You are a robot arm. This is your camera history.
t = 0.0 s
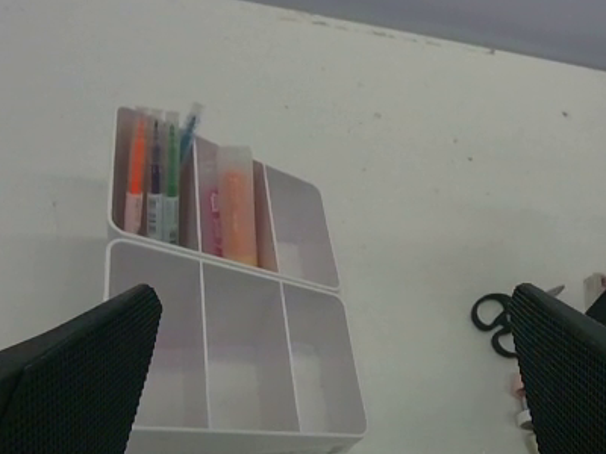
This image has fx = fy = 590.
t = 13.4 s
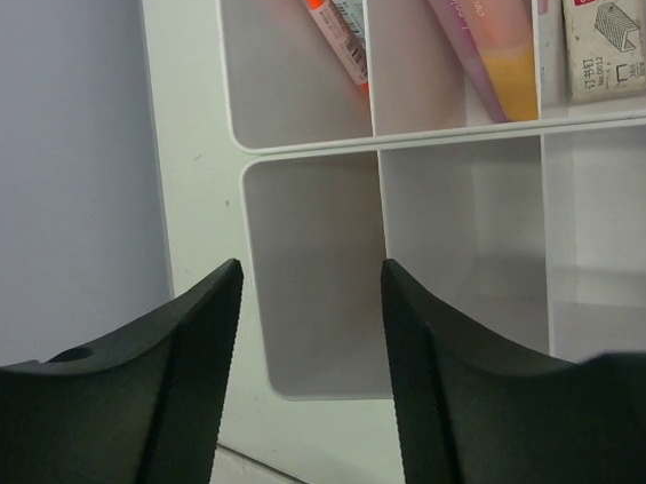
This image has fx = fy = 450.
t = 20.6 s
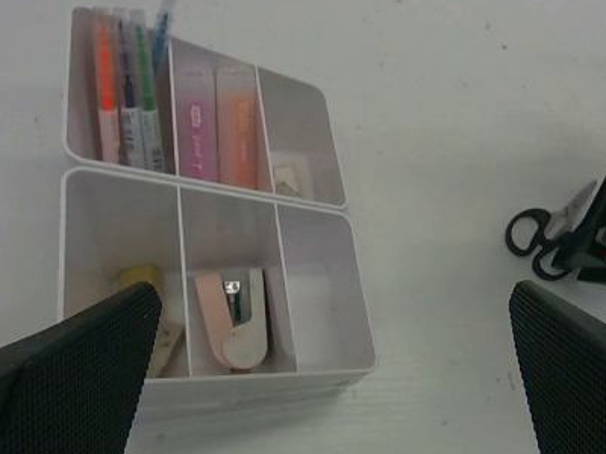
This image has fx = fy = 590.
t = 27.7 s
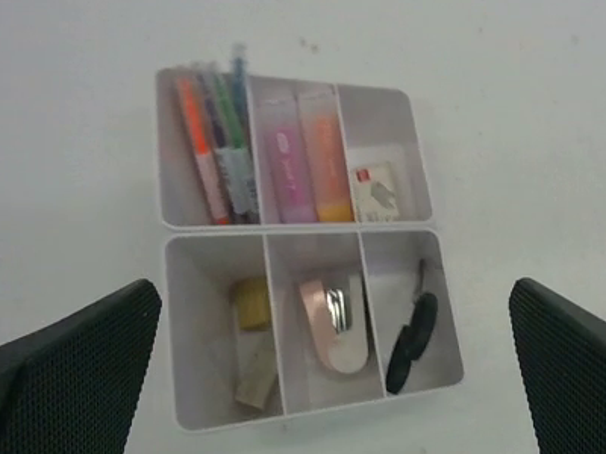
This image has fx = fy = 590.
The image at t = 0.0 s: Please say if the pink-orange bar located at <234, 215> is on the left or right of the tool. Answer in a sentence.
I'd say left.
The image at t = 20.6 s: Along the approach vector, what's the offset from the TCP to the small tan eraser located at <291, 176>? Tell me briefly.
22 centimeters ahead.
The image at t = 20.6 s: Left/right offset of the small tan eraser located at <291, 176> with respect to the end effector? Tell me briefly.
4 centimeters left.
